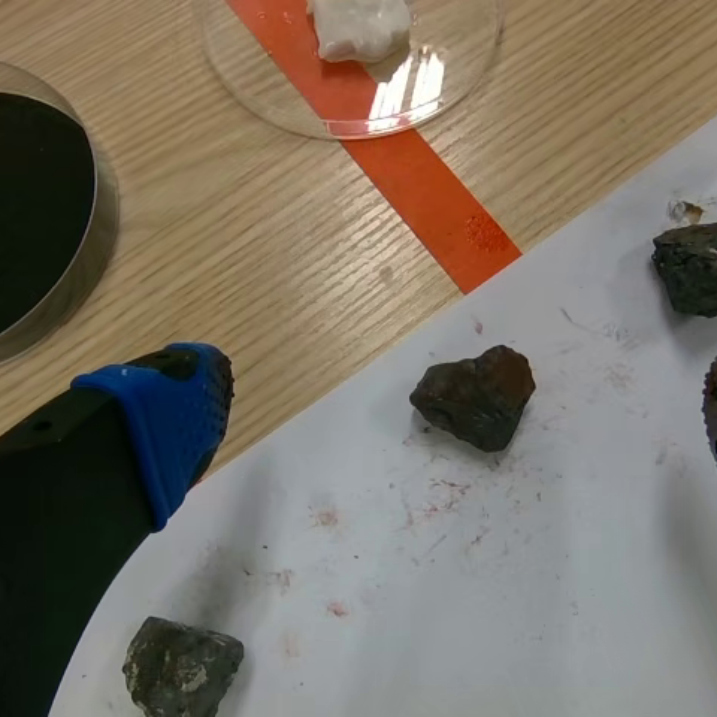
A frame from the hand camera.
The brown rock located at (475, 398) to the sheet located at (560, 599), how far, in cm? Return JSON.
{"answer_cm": 5.2}
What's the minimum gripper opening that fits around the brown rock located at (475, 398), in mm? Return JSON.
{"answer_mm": 23}
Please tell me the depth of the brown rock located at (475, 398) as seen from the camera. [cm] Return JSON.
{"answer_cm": 13.0}
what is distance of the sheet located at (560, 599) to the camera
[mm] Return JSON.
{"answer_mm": 137}
